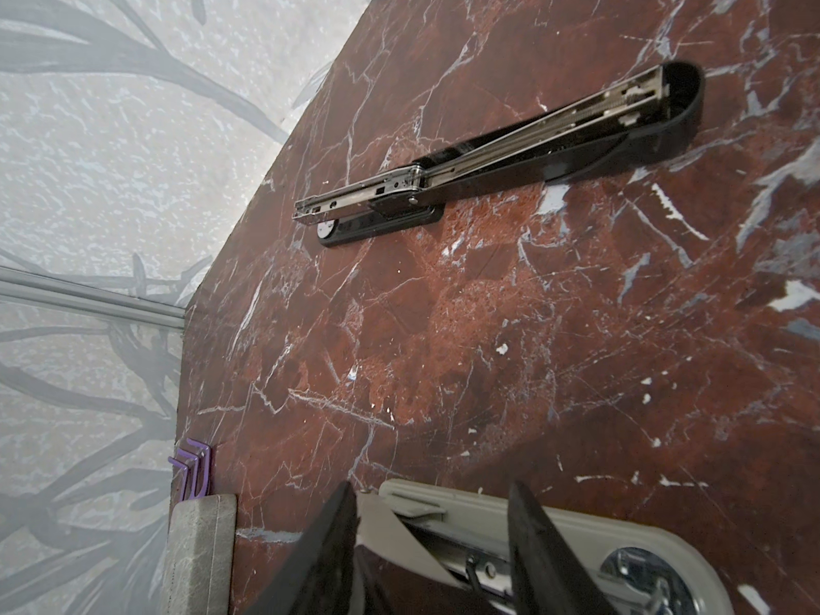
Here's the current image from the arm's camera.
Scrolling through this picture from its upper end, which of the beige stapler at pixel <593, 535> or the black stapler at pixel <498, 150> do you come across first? The black stapler.
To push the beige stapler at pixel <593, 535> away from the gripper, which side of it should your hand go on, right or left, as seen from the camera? Left.
